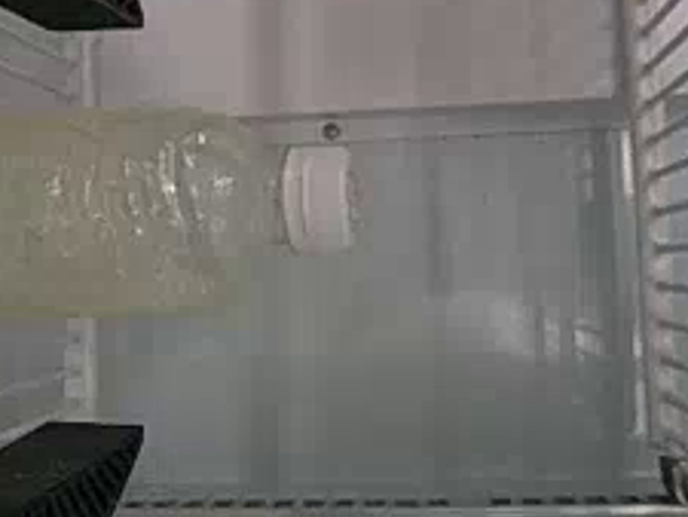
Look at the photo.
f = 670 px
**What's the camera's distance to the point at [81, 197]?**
7.2 inches.

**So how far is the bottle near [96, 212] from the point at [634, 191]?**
9.4 inches.

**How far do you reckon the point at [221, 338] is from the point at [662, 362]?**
8.5 inches.

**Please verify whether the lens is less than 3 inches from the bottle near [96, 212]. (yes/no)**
No.

